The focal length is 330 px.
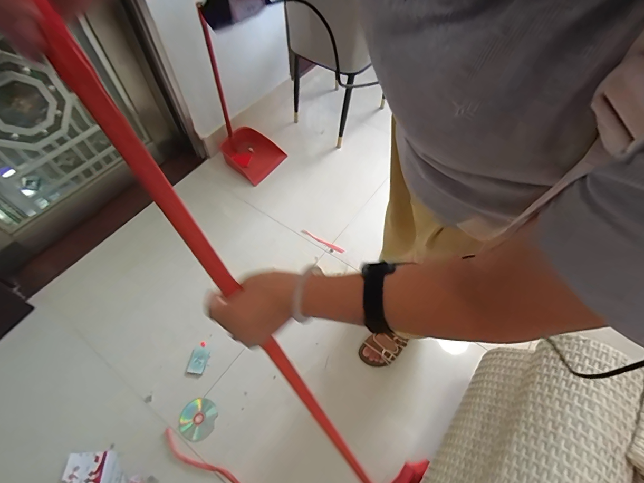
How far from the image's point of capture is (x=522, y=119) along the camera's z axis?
17.1 cm

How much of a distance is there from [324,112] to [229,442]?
177.9cm

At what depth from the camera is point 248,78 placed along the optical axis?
1.76 meters

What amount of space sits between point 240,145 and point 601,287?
181.0 centimetres

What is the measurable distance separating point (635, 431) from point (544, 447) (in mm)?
168

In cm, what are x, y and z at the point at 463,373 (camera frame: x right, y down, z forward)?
(46.3, 43.1, 108.1)

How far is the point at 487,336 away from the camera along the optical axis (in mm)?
271

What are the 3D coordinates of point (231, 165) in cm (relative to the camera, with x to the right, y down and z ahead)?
(-47.3, -39.8, 172.7)

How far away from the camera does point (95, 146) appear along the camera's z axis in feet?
4.82

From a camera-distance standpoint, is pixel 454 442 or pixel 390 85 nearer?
pixel 390 85

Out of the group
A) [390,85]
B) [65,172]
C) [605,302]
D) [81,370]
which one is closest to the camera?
[605,302]

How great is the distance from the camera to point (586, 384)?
0.64 m

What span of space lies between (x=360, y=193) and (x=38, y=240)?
1420mm

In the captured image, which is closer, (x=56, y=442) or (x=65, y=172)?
(x=56, y=442)

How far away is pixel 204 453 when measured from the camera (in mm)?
991

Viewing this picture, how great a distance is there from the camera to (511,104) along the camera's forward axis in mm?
169

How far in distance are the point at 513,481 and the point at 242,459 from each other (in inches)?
29.18

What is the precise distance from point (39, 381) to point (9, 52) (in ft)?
3.65

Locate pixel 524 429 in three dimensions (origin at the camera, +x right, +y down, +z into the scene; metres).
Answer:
(0.386, 0.359, 0.631)

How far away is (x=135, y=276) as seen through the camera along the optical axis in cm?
139.5

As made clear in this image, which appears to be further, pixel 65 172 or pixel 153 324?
pixel 65 172

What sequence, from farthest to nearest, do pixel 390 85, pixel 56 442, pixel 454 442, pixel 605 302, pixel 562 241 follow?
pixel 56 442 → pixel 454 442 → pixel 390 85 → pixel 562 241 → pixel 605 302

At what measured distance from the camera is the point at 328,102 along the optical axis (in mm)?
2095
